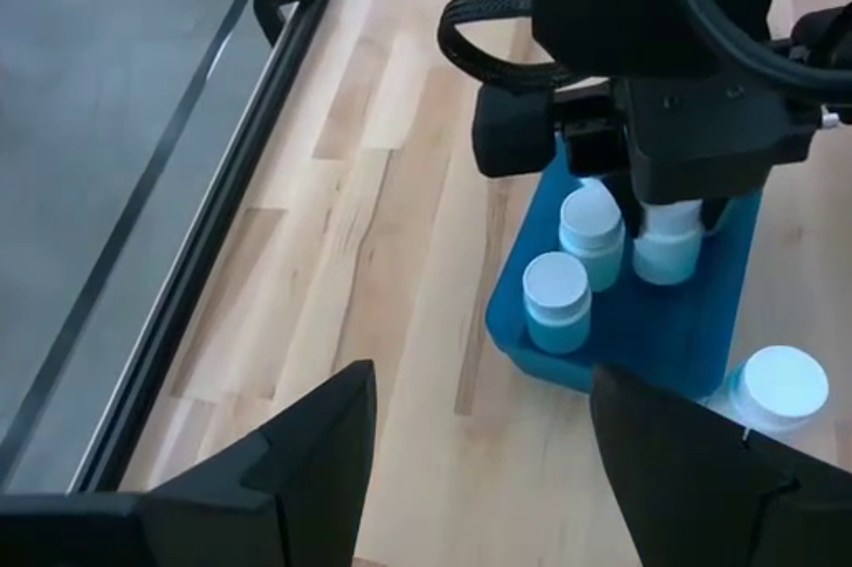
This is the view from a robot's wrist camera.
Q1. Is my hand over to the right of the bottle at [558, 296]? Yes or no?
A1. No.

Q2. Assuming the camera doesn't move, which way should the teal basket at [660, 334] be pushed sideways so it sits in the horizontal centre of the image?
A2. left

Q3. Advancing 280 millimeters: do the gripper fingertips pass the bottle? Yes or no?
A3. Yes.

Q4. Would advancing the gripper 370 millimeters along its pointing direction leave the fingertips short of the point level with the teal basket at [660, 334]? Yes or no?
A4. No.

